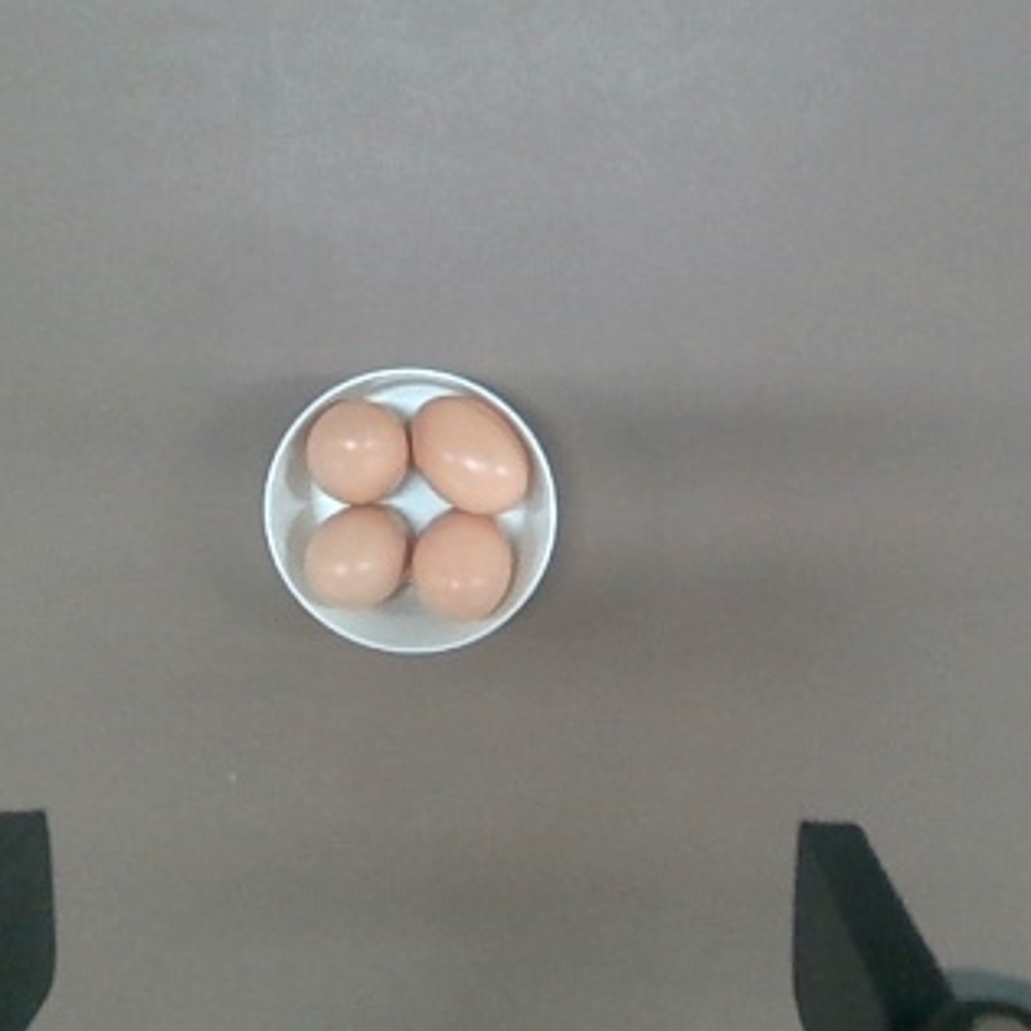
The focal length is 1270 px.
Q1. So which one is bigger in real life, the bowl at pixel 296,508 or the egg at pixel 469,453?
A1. bowl

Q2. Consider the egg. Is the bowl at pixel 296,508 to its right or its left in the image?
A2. left

